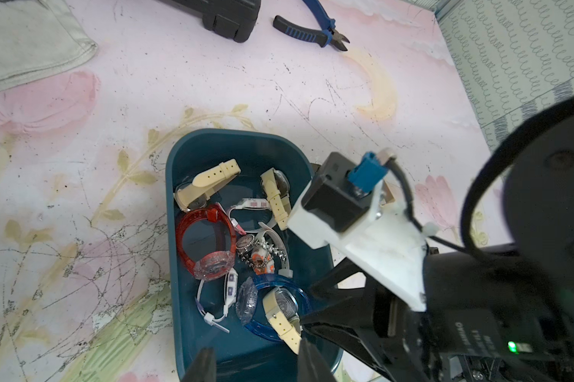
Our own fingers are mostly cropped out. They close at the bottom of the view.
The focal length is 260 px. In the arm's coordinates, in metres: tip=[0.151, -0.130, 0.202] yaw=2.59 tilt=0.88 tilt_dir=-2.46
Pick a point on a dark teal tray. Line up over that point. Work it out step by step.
Dark teal tray: pixel (256, 363)
Spot straight below the gripper: (189, 331)
Offset right in the image ~ 0.074 m
Offset up in the image ~ -0.033 m
Image right, in the arm's axes = (cos(yaw), sin(yaw)) = (cos(2.59), sin(2.59)) = (-0.852, 0.524)
Image up, in the arm's axes = (-sin(yaw), cos(yaw)) = (-0.524, -0.852)
Move = offset right * image right + offset up * image up = 0.074 * (-0.852, 0.524) + (-0.033) * (-0.524, -0.852) = (-0.046, 0.067) m
New position = tip + move = (0.151, -0.130) + (-0.046, 0.067) = (0.105, -0.063) m
Length of the move = sqrt((-0.046)**2 + 0.067**2) = 0.081 m
Lined up before the move (within 0.02 m)? 0.081 >= 0.02, so no
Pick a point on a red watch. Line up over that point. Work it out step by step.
Red watch: pixel (215, 264)
Spot straight below the gripper: (189, 331)
Offset right in the image ~ 0.014 m
Offset up in the image ~ 0.057 m
Image right, in the arm's axes = (cos(yaw), sin(yaw)) = (cos(2.59), sin(2.59)) = (-0.852, 0.524)
Image up, in the arm's axes = (-sin(yaw), cos(yaw)) = (-0.524, -0.852)
Move = offset right * image right + offset up * image up = 0.014 * (-0.852, 0.524) + 0.057 * (-0.524, -0.852) = (-0.042, -0.041) m
New position = tip + move = (0.151, -0.130) + (-0.042, -0.041) = (0.109, -0.171) m
Length of the move = sqrt((-0.042)**2 + (-0.041)**2) = 0.059 m
Lined up before the move (within 0.02 m)? 0.059 >= 0.02, so no
